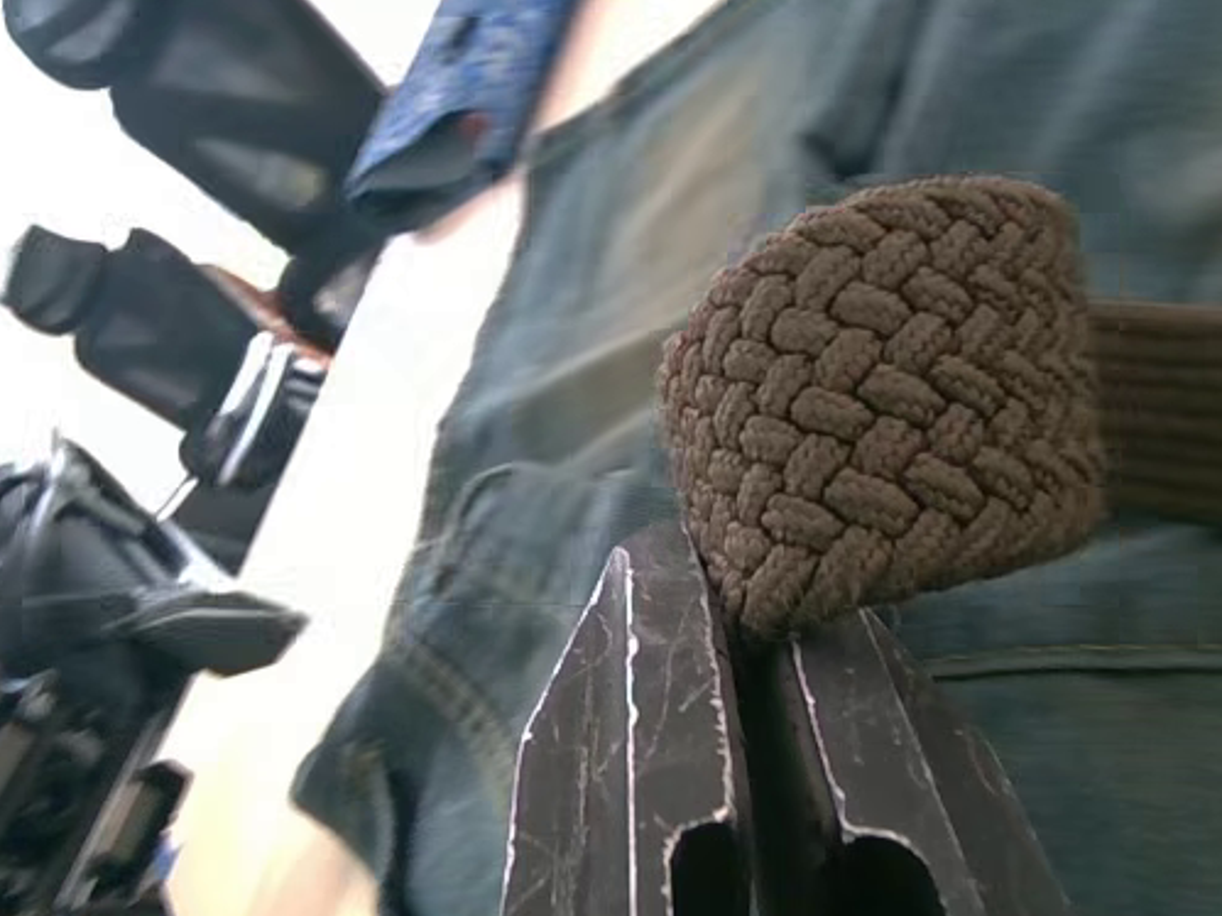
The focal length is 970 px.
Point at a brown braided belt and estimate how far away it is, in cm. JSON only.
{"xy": [902, 405], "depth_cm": 7.4}
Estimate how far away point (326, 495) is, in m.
0.575
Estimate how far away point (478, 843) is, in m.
0.238
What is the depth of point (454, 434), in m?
0.411
